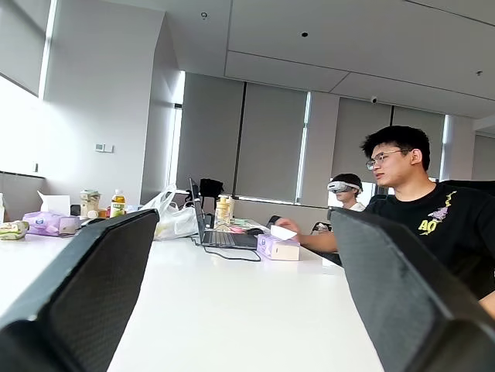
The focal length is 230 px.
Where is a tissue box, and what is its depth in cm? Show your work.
Pixel: (275, 248)
Endpoints: (257, 244), (298, 252)
Apparent size = sqrt((298 - 257)^2 + (252 - 244)^2) = 42 px
Physical size ≈ 14.1 cm
Distance from the camera = focal length * physical size / apparent size = 230 * 14.1 / 42 = 77.2 cm
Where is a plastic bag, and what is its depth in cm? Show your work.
Pixel: (178, 222)
Endpoints: (160, 192), (180, 236)
Apparent size = sqrt((180 - 160)^2 + (236 - 192)^2) = 48 px
Physical size ≈ 17.9 cm
Distance from the camera = focal length * physical size / apparent size = 230 * 17.9 / 48 = 85.8 cm
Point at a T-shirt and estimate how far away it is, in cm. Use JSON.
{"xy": [452, 218], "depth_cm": 74.9}
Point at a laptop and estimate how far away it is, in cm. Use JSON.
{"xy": [240, 243], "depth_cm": 88.4}
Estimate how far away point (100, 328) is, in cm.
6.5
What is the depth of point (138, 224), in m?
0.08
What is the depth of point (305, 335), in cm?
30.7
